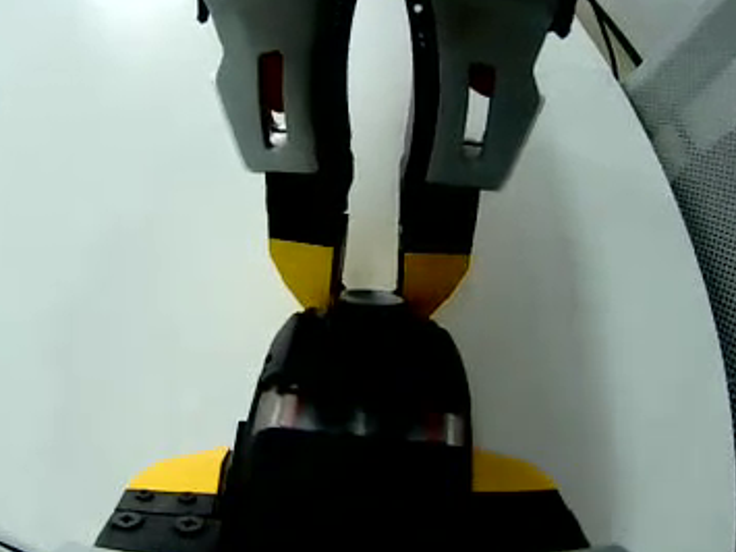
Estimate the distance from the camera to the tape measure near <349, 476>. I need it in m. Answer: 0.069 metres
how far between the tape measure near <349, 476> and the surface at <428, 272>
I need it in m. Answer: 0.077 metres
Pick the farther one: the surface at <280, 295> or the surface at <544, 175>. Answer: the surface at <544, 175>
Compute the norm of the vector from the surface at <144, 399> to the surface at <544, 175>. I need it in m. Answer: 0.214 metres
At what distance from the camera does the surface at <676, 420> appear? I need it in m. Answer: 0.154 metres
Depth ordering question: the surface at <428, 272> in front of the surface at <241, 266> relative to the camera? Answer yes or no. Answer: yes
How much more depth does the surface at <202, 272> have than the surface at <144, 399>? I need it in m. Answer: 0.027 metres
